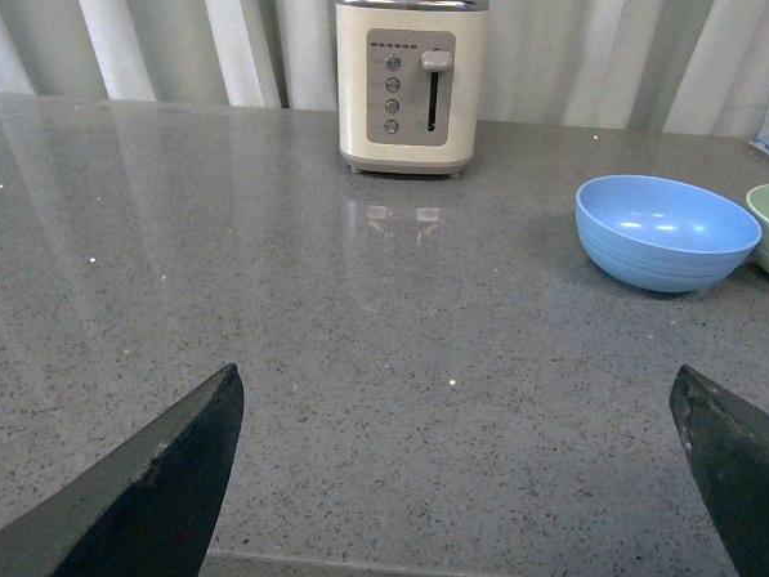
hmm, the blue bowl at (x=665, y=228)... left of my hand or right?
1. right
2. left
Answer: 1. right
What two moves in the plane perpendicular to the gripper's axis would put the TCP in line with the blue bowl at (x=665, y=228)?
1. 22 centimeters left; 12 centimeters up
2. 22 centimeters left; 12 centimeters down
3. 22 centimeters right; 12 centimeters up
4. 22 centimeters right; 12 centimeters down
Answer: 4. 22 centimeters right; 12 centimeters down
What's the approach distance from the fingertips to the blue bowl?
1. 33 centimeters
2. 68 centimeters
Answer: 1. 33 centimeters
